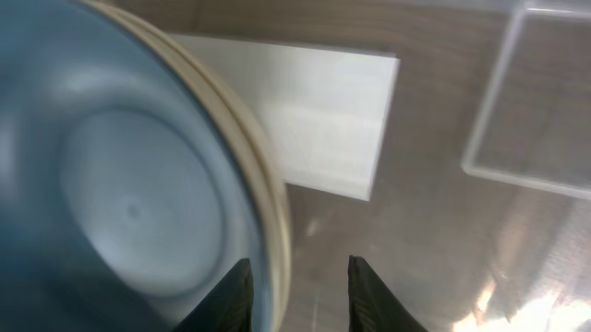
Query: What's the z-distance of the spot at (249,292) from the camera? No need to be exact.
Result: roughly 92 millimetres
Query: Let me check the distance from the spot at (155,112) to the spot at (249,292). No need to be exact.
Result: roughly 107 millimetres
Query: Range to the spot at (255,103)? No need to be exact.
Result: roughly 163 millimetres
